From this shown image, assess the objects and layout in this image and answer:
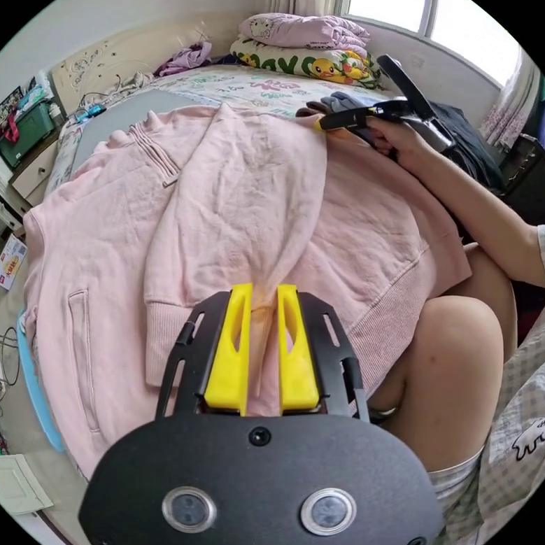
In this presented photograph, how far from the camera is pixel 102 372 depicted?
13.7 cm

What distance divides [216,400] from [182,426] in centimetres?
1.6

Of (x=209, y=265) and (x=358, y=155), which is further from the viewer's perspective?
(x=358, y=155)

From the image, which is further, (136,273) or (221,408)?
(136,273)

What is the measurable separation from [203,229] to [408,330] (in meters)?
0.270

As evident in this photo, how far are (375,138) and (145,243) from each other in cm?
41.7

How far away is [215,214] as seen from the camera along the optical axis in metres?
0.233

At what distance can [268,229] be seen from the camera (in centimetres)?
22.2

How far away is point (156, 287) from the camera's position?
6.96 inches

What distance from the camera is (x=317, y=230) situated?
23.5 centimetres

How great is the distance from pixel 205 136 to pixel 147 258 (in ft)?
1.022

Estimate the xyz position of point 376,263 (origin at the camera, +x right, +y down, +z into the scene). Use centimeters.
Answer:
(12.1, -1.1, 21.1)

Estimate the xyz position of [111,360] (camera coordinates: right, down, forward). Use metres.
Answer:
(-0.165, 0.089, 0.147)

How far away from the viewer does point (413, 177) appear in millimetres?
268

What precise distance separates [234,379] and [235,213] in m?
0.207

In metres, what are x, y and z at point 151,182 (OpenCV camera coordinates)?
(-0.203, -0.156, 0.275)

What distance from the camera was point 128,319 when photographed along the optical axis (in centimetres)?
17.3

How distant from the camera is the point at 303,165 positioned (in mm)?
282

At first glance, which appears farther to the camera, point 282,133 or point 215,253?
point 282,133

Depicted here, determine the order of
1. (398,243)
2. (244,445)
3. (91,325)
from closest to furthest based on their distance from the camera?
(244,445) → (91,325) → (398,243)

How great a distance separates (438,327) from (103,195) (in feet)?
1.891

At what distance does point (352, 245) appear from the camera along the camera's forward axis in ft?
0.733

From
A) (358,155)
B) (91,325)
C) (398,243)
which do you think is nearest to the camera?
(91,325)
